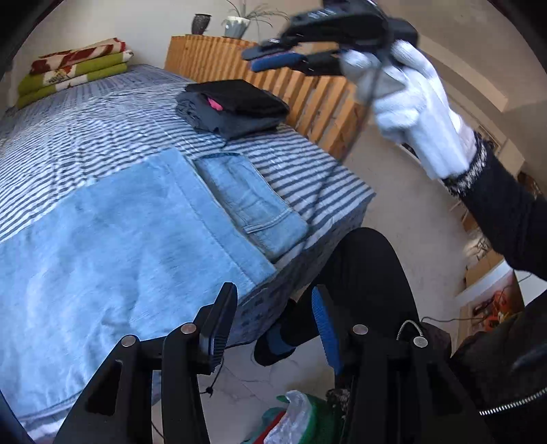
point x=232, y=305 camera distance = 9.8 centimeters
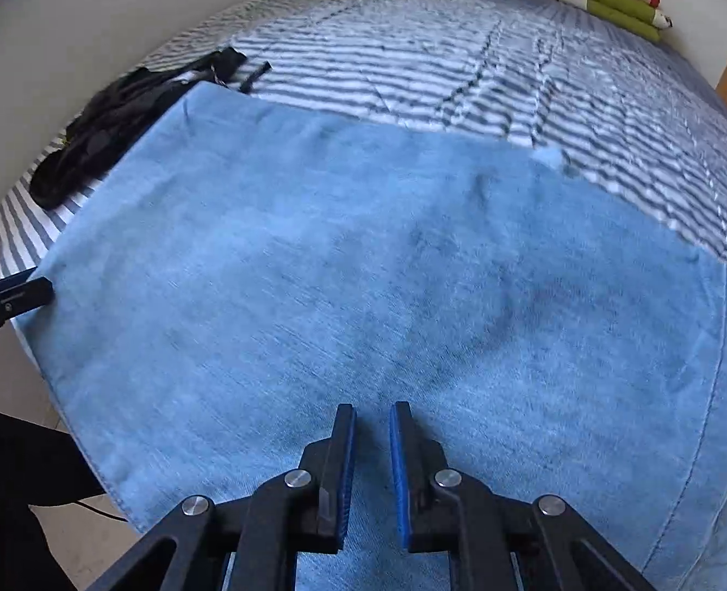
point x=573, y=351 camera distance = 11.7 centimeters
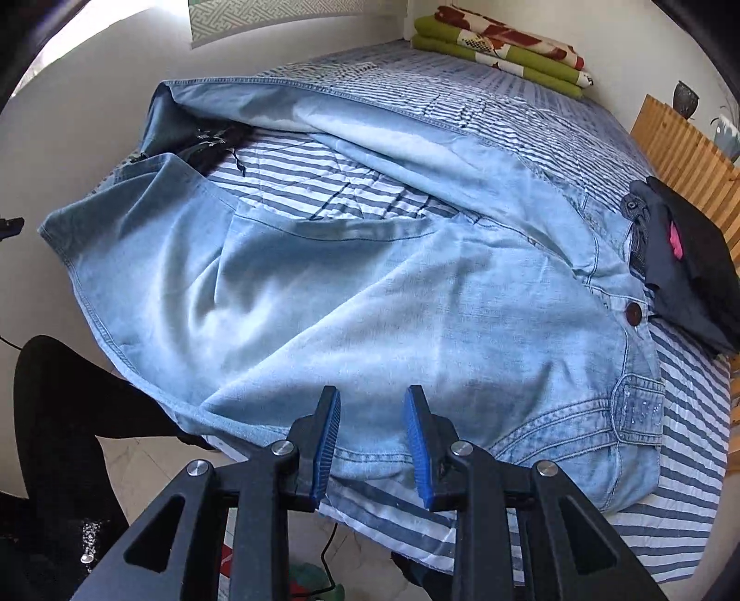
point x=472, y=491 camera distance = 6.0 centimeters
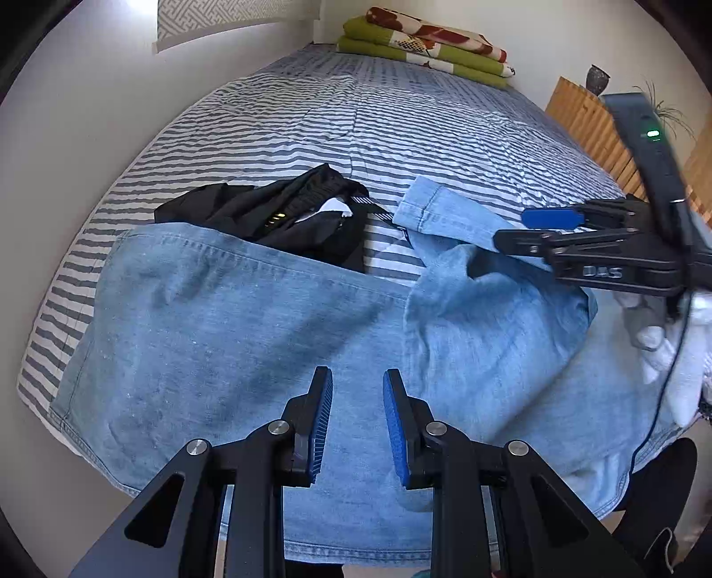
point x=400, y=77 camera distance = 71.2 centimeters
